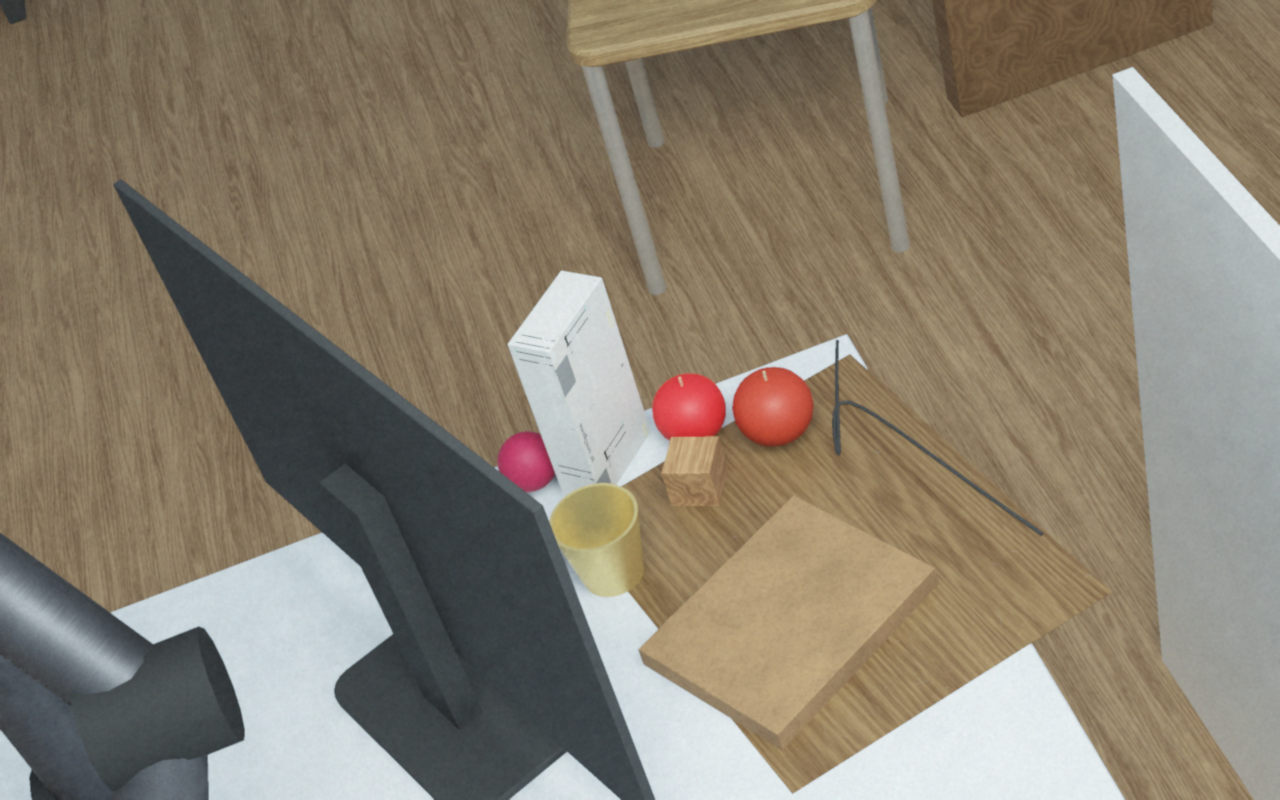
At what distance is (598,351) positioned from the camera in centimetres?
180.9

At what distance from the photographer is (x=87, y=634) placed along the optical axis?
1.32m

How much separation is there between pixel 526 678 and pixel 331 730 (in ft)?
0.97

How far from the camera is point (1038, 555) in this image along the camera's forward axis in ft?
5.61

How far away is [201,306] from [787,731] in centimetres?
58.1

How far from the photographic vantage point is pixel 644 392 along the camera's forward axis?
3.00m

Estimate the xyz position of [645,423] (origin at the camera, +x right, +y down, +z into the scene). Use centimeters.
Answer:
(0.5, 2.2, 191.0)

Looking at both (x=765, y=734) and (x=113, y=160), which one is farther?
(x=113, y=160)

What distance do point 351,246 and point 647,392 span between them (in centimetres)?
69.9

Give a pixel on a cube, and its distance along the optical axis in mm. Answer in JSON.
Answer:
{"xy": [695, 471], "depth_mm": 1808}

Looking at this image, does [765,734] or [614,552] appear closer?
[765,734]

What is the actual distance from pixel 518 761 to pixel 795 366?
49.5 cm

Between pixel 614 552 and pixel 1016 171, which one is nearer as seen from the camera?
pixel 614 552

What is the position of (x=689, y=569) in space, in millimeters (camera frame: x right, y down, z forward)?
(43, 149, 1788)

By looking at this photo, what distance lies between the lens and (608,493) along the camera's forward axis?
1782mm

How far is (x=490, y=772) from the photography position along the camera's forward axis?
5.463ft

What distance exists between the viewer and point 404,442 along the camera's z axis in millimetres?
1398

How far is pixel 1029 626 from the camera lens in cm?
165.8
